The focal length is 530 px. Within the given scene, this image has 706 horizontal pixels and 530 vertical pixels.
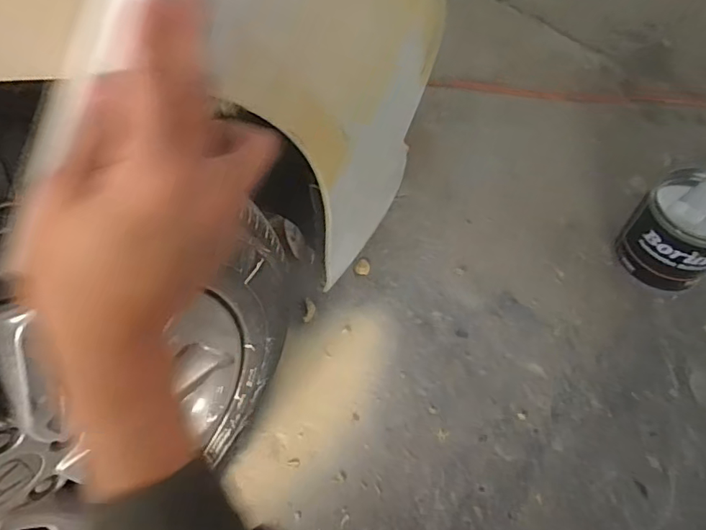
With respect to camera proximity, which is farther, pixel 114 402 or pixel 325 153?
pixel 325 153

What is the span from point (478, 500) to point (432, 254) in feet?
1.343

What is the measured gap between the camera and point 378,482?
0.740 metres

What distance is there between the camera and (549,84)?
1.151 metres

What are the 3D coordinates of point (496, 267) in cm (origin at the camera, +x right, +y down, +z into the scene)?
(25.0, 0.5, 91.5)

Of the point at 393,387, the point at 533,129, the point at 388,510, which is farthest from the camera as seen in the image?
the point at 533,129

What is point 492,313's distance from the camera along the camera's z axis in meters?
0.874

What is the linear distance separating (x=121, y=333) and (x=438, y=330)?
694 millimetres

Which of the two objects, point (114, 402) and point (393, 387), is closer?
point (114, 402)

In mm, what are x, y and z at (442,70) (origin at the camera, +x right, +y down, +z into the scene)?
(202, -438, 1194)

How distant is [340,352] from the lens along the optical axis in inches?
33.62

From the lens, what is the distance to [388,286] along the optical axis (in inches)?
36.21

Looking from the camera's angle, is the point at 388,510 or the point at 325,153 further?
the point at 388,510

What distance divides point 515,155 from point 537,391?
0.468 meters

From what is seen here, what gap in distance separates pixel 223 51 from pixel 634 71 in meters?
1.286

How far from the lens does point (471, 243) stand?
95.1 cm

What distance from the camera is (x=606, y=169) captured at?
102.5cm

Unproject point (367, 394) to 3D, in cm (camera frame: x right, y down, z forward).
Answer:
(2.2, 20.0, 81.3)

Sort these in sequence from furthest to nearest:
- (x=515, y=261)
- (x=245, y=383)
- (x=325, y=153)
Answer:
1. (x=515, y=261)
2. (x=245, y=383)
3. (x=325, y=153)

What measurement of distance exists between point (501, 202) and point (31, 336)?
88.2 centimetres

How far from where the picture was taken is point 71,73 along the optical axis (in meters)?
0.231

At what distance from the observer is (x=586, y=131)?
1.071m

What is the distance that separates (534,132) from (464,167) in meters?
0.173
